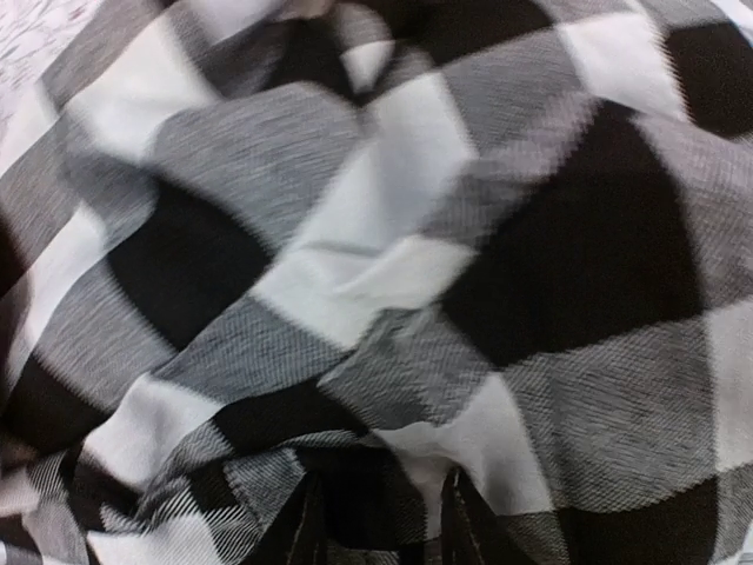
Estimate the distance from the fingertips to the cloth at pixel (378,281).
About 5.3 centimeters
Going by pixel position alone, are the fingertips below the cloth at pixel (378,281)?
Yes
